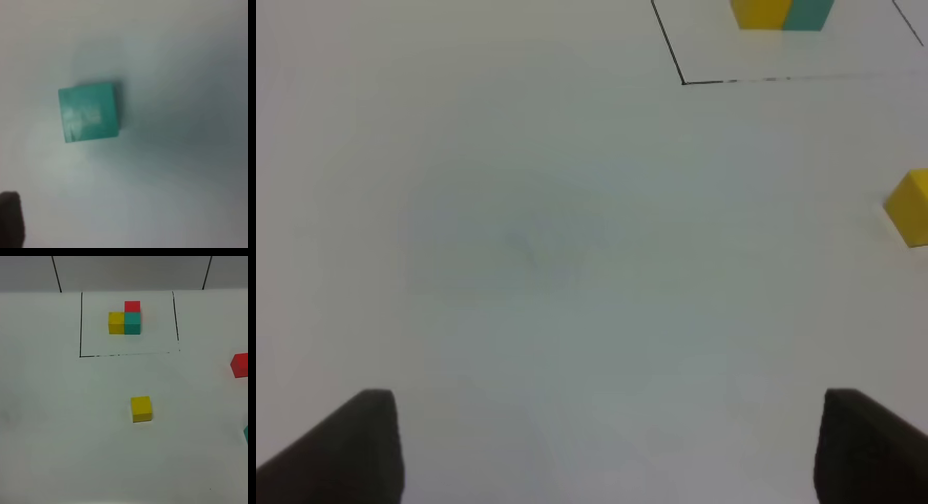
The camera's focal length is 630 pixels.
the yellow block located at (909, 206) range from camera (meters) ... 0.433
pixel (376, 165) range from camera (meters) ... 0.432
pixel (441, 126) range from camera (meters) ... 0.459
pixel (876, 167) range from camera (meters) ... 0.480
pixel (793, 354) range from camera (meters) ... 0.387
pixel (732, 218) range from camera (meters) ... 0.439
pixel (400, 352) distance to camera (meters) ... 0.360
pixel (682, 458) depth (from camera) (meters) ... 0.344
